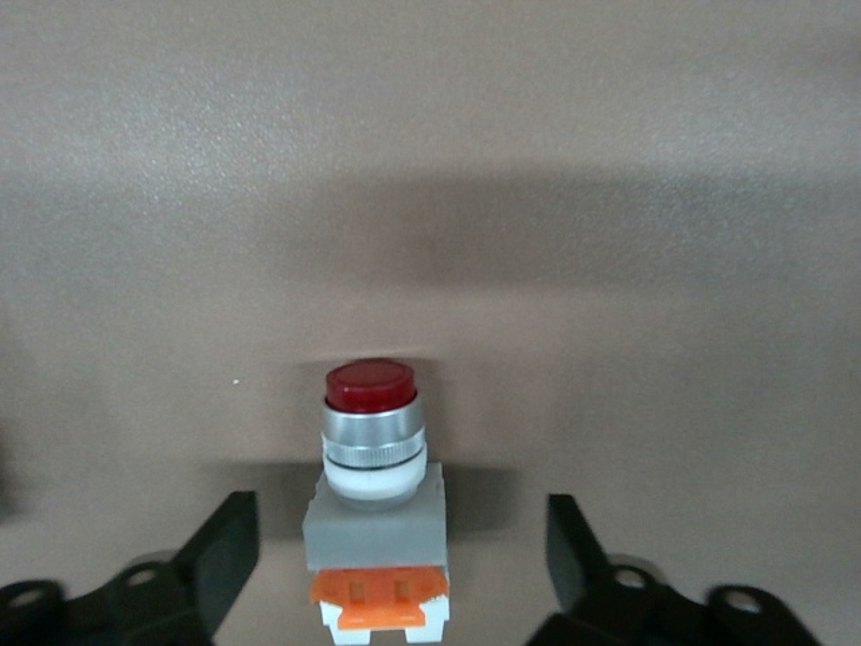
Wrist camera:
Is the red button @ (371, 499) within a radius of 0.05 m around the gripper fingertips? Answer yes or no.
Yes

